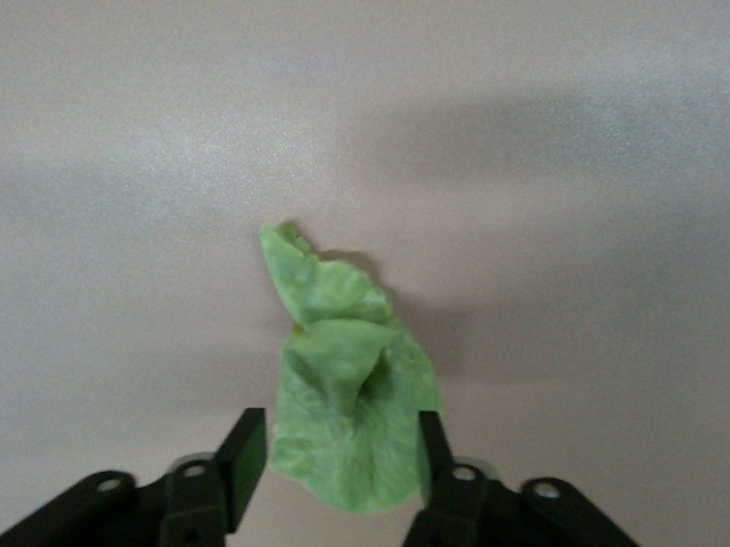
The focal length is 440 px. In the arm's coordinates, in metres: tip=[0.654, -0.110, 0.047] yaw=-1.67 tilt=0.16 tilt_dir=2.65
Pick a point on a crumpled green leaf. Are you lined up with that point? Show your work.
Crumpled green leaf: pixel (343, 399)
Spot straight below the gripper: (347, 414)
Error right in the picture ≈ -0.001 m
Error up in the picture ≈ 0.008 m
Picture right, in the arm's axes = (cos(yaw), sin(yaw)) = (cos(-1.67), sin(-1.67)) = (-0.099, -0.995)
Picture up, in the arm's axes = (-sin(yaw), cos(yaw)) = (0.995, -0.099)
Move = error right · picture right + error up · picture up = -0.001 · (-0.099, -0.995) + 0.008 · (0.995, -0.099) = (0.008, 0.000) m
New position = tip + move = (0.654, -0.110) + (0.008, 0.000) = (0.662, -0.110) m
Length of the move = √(0.008² + 0.000²) = 0.008 m
Lined up (within 0.02 m)? 0.008 < 0.02, so yes
